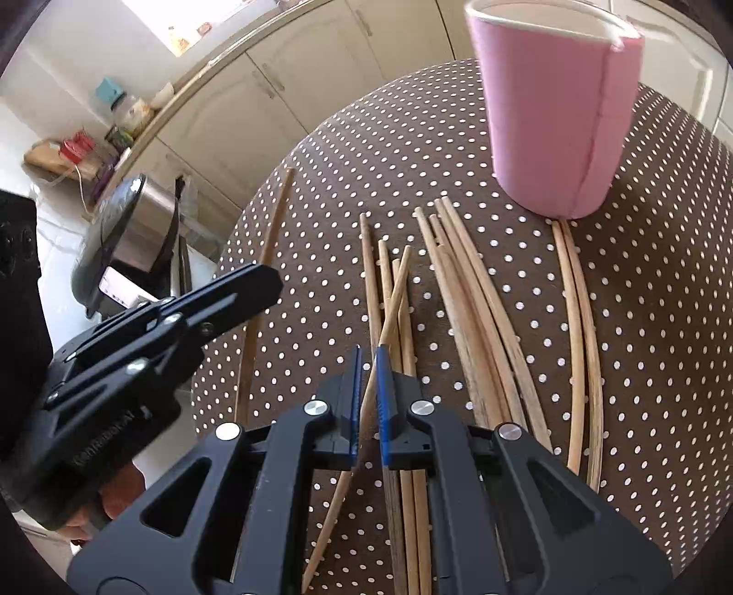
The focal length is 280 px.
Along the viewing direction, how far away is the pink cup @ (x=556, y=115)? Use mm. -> 85
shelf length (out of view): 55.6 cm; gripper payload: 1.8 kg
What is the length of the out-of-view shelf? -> The shelf is 55.6 cm long.
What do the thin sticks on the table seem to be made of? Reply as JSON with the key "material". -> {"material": "wood"}
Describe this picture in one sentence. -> A black gripper is picking at thin wooden sticks scattered on a brown surface with white polka dots, with a pink cup nearby and kitchen cabinets in the background.
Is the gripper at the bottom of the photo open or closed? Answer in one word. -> Closed
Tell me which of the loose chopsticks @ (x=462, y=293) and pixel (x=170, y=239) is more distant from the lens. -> pixel (x=170, y=239)
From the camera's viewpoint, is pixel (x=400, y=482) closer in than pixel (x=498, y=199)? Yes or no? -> Yes
